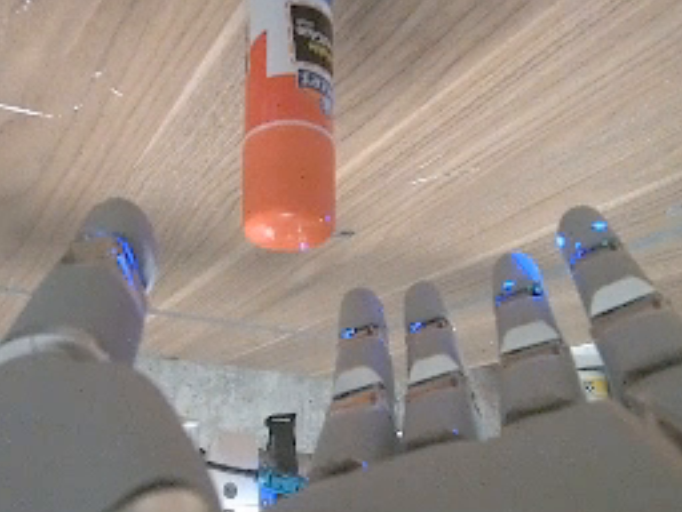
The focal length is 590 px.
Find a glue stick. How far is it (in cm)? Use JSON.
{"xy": [286, 92], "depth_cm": 16.6}
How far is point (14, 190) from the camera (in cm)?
38.0
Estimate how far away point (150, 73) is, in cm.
27.0
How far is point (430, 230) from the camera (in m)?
0.425
